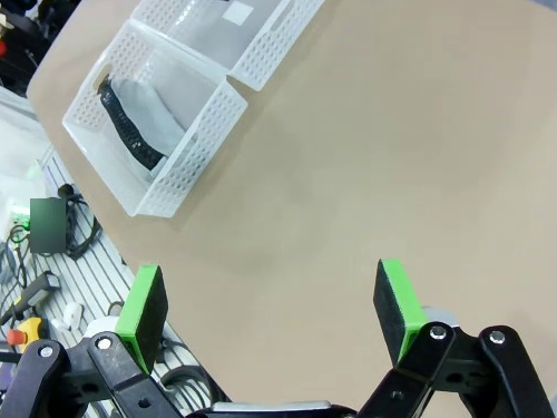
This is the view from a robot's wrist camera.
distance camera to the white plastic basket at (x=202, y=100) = 58.9 cm
